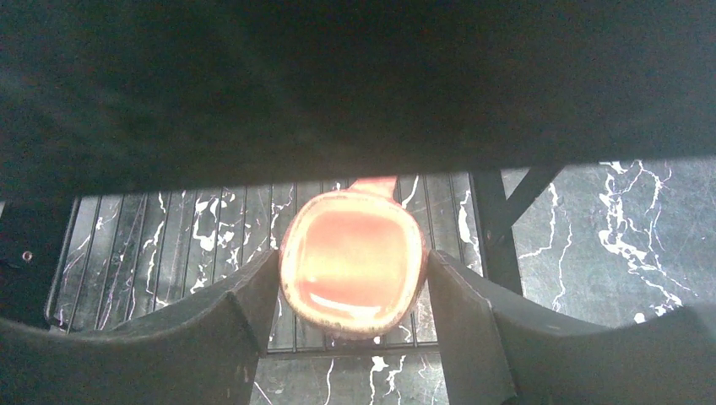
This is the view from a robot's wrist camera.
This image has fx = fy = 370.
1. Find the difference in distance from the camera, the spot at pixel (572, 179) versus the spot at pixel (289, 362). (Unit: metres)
0.037 metres.
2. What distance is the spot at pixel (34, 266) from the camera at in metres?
0.219 metres.
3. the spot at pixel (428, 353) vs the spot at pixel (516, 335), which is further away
The spot at pixel (428, 353).
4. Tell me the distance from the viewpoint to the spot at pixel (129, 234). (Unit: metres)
0.271 metres.
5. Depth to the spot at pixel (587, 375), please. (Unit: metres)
0.051 metres.
